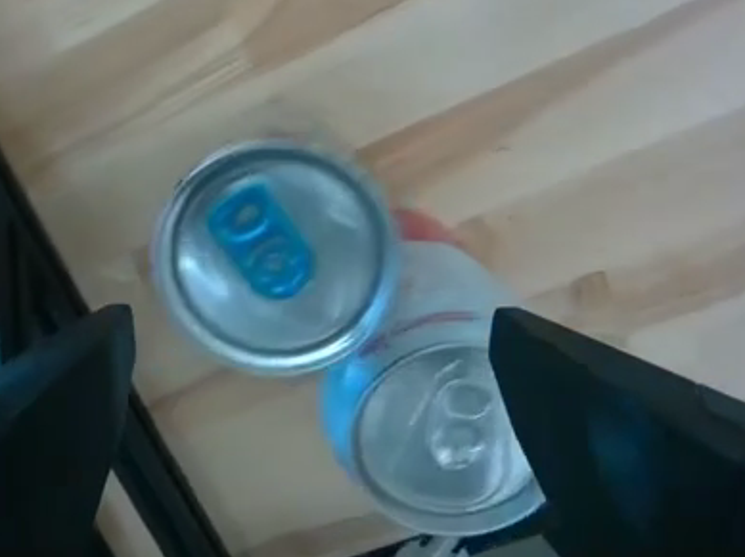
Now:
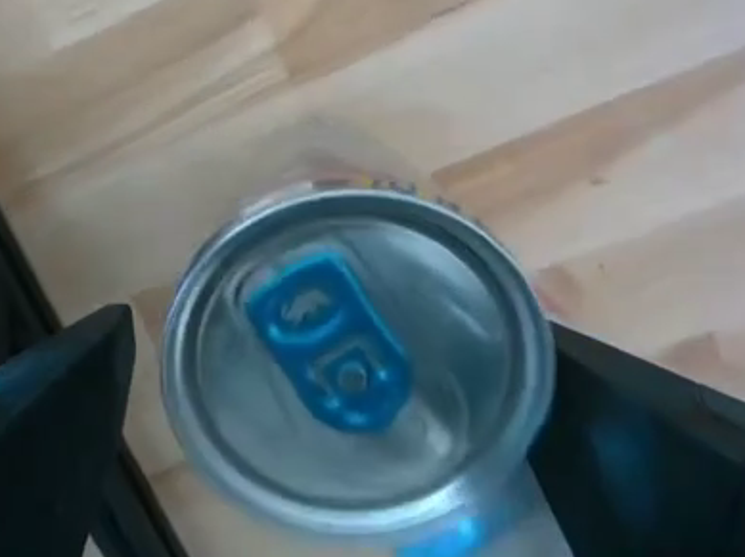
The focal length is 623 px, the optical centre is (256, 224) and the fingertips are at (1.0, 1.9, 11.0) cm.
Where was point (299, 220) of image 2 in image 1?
[238, 163]
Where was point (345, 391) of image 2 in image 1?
[271, 271]
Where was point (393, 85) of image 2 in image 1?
[338, 72]
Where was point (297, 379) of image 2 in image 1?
[240, 264]
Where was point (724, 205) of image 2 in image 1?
[606, 164]
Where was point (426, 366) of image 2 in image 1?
[316, 256]
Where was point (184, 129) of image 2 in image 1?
[169, 112]
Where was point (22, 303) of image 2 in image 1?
[40, 259]
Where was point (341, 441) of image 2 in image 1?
[268, 309]
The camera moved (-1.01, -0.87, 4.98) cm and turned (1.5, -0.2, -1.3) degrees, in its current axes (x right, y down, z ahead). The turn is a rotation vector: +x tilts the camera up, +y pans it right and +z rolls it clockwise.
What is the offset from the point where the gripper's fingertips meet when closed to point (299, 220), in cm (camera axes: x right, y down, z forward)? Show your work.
In image 1: (238, 163)
Lens distortion: small
Without the rotation = (238, 163) rotated by (-1.5, 0.2, 1.3) degrees = (241, 179)
Disparity in x = 241 - 299 = -58 px
Pixels from centre = 241 - 256 = -15 px
Depth = (focal length * move right - pixels from centre * move ahead) / disparity = (623 * (-1.01) - (-15) * 4.98) / (-58) = (-629.23 - (-74.7)) / (-58) = -554.53 / (-58) = 9.6 cm
Right of the camera = (x - centre x) * depth / focal length = (299 - 256) * 9.6 / 623 = 0.7 cm
Down from the camera = (y - centre y) * depth / focal length = (220 - 224) * 9.6 / 623 = -0.1 cm
From the fingertips = (right, down, depth) - fingertips = (0.7, -0.1, 9.6) - (1.0, 1.9, 11.0) = (-0.3, -2.0, -1.4) cm
Would closing now pinch that exact spot? no
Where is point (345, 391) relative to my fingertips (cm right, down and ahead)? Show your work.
In image 1: (271, 271)
Lens distortion: small
Without the rotation = (271, 271) rotated by (-1.5, 0.2, 1.3) degrees = (272, 288)
Disparity in y = 288 - 391 = -103 px
Pixels from centre = 288 - 224 = 64 px
Depth = (focal length * move down - pixels from centre * move ahead) / disparity = (623 * (-0.87) - 64 * 4.98) / (-103) = (-542.01 - 318.72) / (-103) = -860.73 / (-103) = 8.4 cm
Right of the camera = (x - centre x) * depth / focal length = (345 - 256) * 8.4 / 623 = 1.2 cm
Down from the camera = (y - centre y) * depth / focal length = (391 - 224) * 8.4 / 623 = 2.3 cm
From the fingertips = (right, down, depth) - fingertips = (1.2, 2.3, 8.4) - (1.0, 1.9, 11.0) = (0.2, 0.4, -2.6) cm
Would closing now pinch that exact spot? maybe
